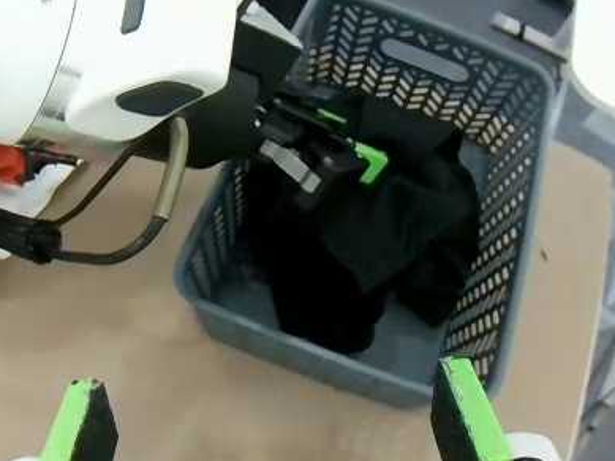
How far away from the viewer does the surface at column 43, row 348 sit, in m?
0.438
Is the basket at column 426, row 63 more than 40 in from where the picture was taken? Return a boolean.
false
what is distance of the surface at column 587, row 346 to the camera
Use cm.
49.7
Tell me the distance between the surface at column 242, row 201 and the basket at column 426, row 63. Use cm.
21.4
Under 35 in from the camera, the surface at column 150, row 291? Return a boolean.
true
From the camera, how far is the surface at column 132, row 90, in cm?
18.7
